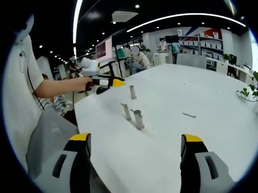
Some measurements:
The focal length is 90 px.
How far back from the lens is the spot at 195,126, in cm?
Around 20.0 cm.
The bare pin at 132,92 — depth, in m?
Around 0.393 m.
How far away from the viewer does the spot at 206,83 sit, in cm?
Around 41.1 cm.
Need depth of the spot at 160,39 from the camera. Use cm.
Around 435.4 cm.
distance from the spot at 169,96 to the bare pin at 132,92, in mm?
Around 173 mm.
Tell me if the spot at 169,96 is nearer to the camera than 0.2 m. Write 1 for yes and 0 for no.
0
